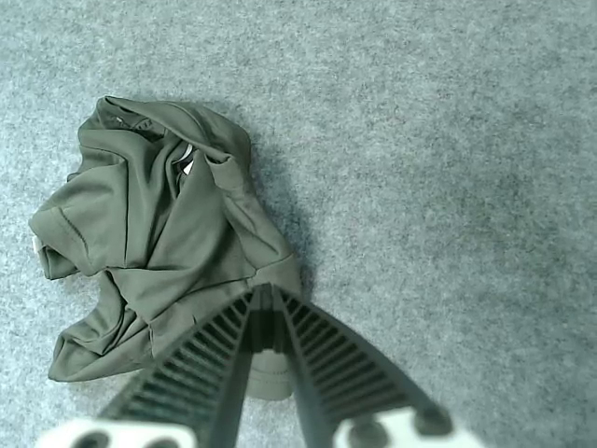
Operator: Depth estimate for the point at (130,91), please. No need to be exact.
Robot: approx. 35 centimetres
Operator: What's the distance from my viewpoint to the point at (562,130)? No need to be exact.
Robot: approx. 29 centimetres
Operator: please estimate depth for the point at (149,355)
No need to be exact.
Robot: approx. 30 centimetres
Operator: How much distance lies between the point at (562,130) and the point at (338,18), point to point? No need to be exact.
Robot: approx. 18 centimetres
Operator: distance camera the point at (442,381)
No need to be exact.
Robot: approx. 28 centimetres
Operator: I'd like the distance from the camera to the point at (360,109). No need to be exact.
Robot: approx. 31 centimetres
